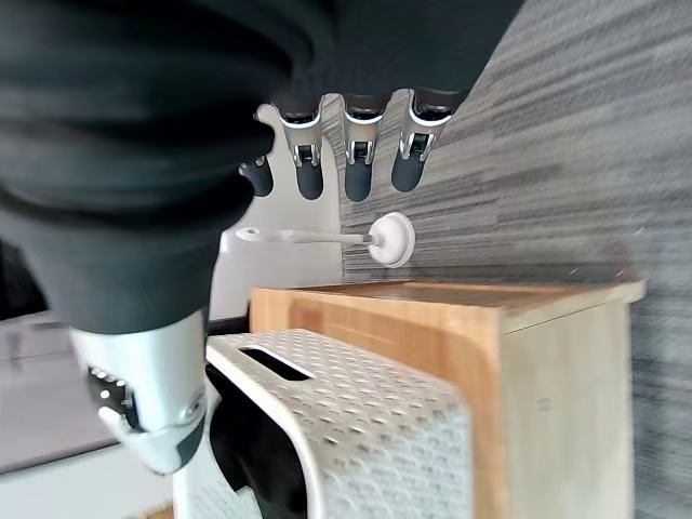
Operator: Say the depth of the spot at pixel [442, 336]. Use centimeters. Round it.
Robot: About 26 cm.
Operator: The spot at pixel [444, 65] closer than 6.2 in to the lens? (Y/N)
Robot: Y.
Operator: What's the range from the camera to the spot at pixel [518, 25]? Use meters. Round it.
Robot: About 0.59 m.
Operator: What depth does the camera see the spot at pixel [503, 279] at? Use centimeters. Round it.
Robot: About 64 cm.
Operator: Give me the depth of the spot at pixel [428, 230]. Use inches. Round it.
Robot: About 30 in.
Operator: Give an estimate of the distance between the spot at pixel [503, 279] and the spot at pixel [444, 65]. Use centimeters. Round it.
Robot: About 64 cm.
